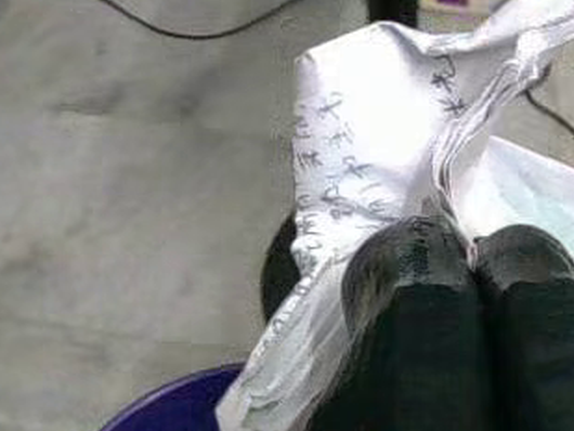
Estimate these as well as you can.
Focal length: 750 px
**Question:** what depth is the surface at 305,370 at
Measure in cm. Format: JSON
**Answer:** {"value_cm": 10.6}

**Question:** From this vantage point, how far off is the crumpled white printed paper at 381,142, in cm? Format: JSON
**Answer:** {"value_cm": 12.2}

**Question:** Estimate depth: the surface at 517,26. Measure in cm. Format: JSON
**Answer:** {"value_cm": 10.6}

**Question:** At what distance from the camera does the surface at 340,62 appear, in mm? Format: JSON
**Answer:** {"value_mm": 122}

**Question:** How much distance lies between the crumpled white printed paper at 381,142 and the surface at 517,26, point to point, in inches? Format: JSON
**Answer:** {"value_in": 1.1}

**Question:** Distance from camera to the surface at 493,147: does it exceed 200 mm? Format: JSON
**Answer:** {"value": false}

